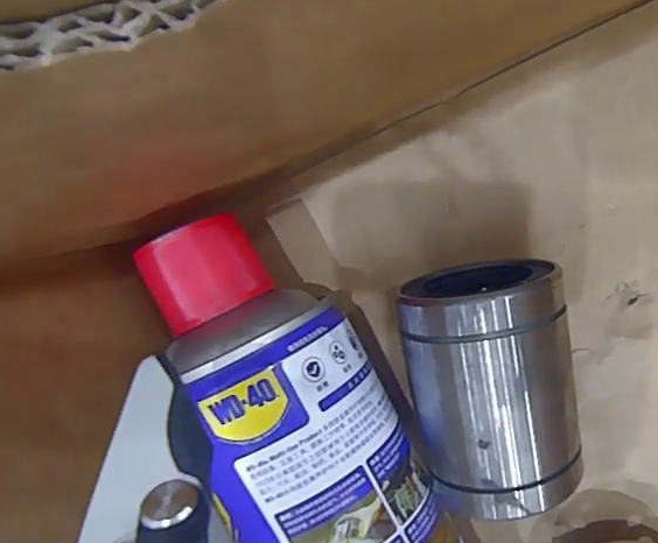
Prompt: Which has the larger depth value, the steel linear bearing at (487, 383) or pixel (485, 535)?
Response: pixel (485, 535)

